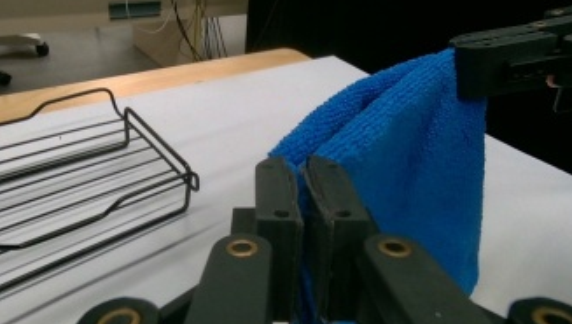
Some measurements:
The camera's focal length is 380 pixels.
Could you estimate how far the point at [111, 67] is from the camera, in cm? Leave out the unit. 180.3
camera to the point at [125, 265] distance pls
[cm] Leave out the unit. 25.9
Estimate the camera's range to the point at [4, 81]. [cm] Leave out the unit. 149.4
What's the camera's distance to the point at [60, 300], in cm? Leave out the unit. 22.8
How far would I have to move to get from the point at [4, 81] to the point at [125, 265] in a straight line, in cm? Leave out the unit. 168.0
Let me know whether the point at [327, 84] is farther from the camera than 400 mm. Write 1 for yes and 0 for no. 1
